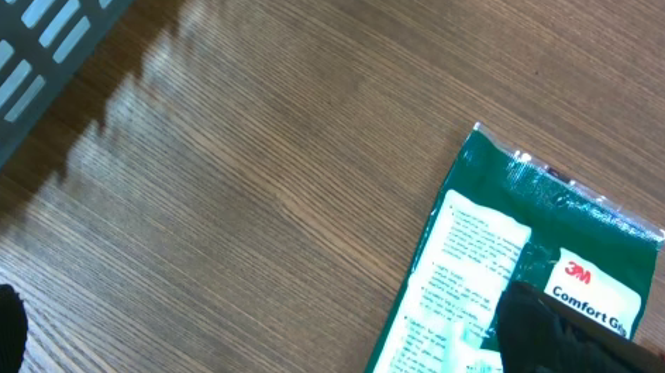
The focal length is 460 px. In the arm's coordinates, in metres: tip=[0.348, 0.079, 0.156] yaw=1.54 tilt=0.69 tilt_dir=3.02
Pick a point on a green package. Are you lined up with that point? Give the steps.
Green package: pixel (521, 225)
Going straight down, the gripper lands at: (241, 274)
Gap right in the picture ≈ 0.162 m
Gap up in the picture ≈ 0.028 m
Picture right, in the arm's axes = (cos(yaw), sin(yaw)) = (cos(1.54), sin(1.54)) = (0.031, 1.000)
Picture up, in the arm's axes = (-sin(yaw), cos(yaw)) = (-1.000, 0.031)
Move = gap right · picture right + gap up · picture up = 0.162 · (0.031, 1.000) + 0.028 · (-1.000, 0.031) = (-0.023, 0.163) m
New position = tip + move = (0.348, 0.079) + (-0.023, 0.163) = (0.325, 0.242) m
Length of the move = √((-0.023)² + 0.163²) = 0.165 m
Lined up (within 0.02 m)? 0.165 ≥ 0.02, so no
